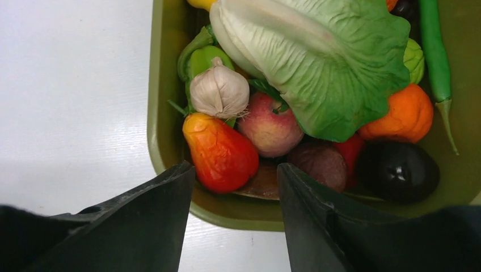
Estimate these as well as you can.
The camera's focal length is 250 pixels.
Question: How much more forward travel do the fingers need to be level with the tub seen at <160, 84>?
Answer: 2.7 inches

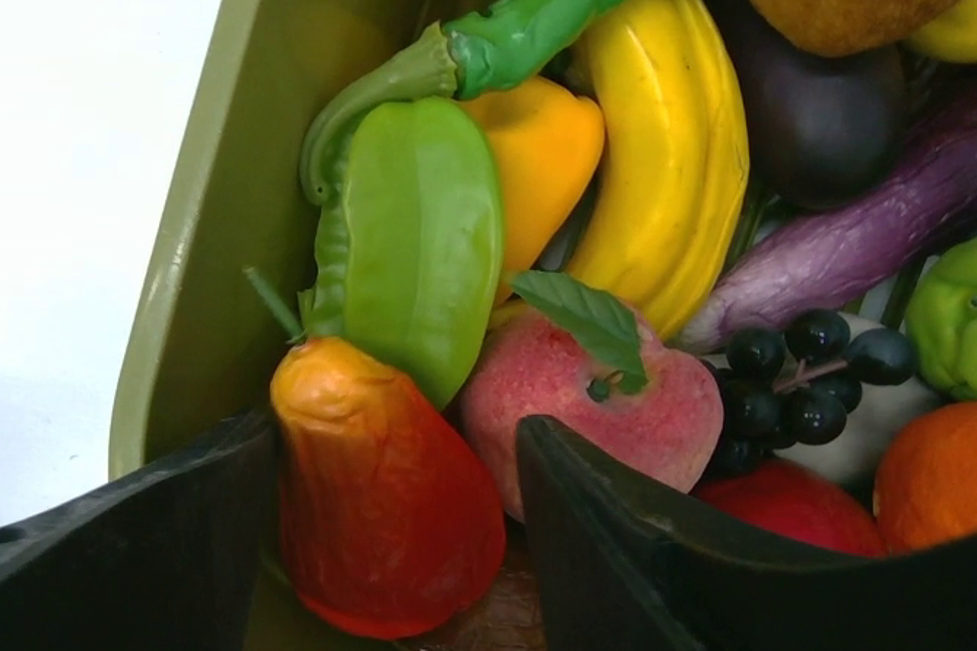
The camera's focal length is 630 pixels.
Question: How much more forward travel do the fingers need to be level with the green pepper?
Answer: 1.5 inches

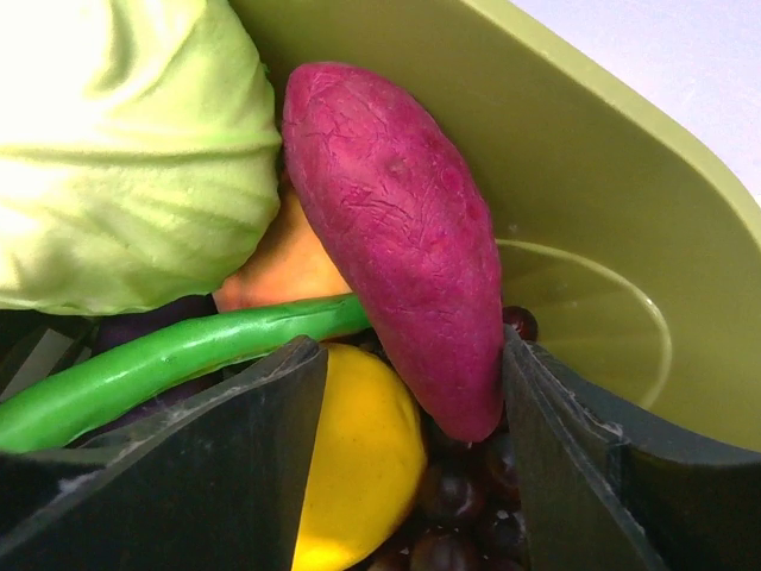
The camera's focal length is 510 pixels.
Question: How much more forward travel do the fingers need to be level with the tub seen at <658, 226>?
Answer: 0.8 inches

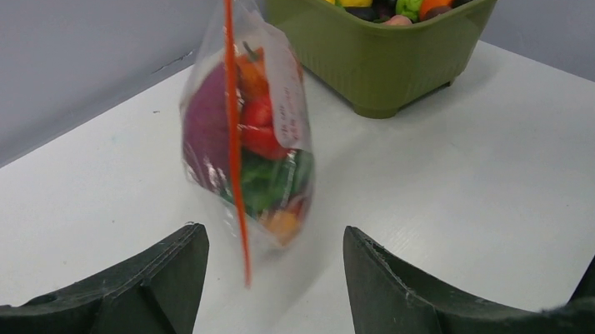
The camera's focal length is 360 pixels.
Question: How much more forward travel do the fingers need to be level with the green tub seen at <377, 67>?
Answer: 14.6 inches

